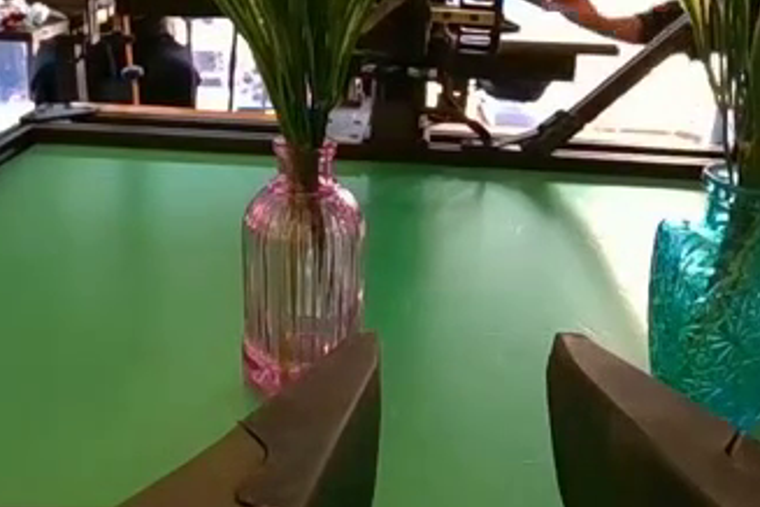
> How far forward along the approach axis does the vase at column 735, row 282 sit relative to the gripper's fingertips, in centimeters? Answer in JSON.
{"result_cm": 21.8}
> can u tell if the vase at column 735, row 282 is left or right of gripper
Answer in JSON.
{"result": "right"}
